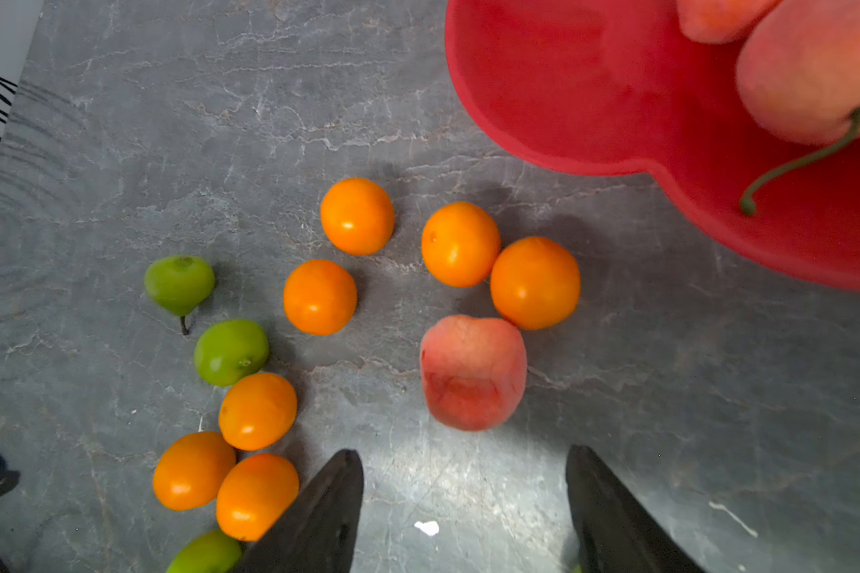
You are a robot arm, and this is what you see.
Not the length, the width: how wide is the loose peach in metres? Answer in a sentence.
The physical width of the loose peach comes out to 0.037 m.
nearer the camera? the red bowl or the pears
Answer in a sentence.
Comparing how far the red bowl and the pears are from the camera, the nearer is the red bowl.
What's the as-the-crow-flies distance from the tangerine at (534, 284) to the pears at (230, 352) in metres? Answer in a sentence.
In the real scene, the tangerine and the pears are separated by 0.147 m, point to point.
From the camera, how far is the loose peach in metres? Answer in a sentence.
Measured from the camera, the loose peach is 0.109 m away.
The tangerine is how far from the camera in metres? Answer in a sentence.
The tangerine lies at roughly 0.115 m from the camera.
